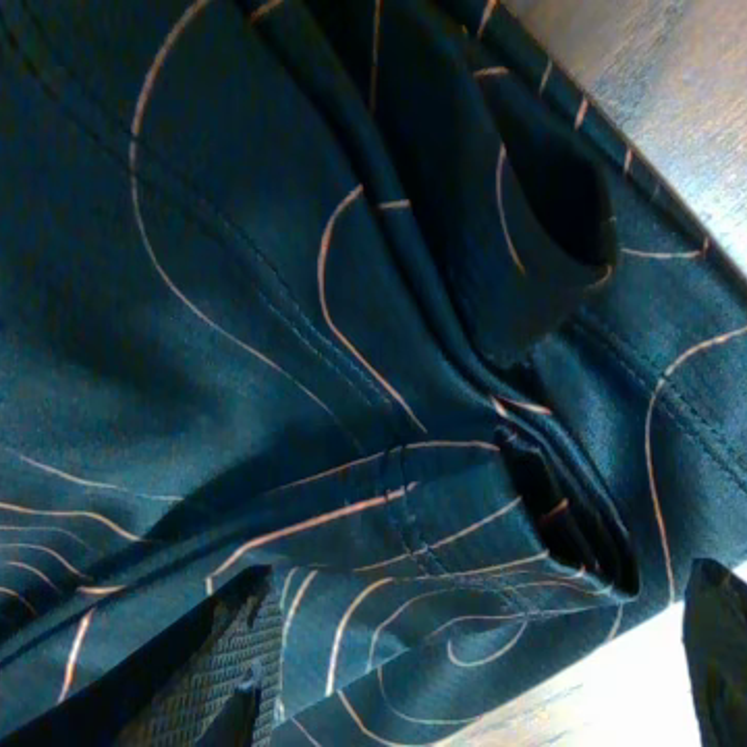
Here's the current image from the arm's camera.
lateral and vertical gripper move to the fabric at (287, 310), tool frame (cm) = left 2.8 / up 3.8
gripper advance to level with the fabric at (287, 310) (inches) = 0.8
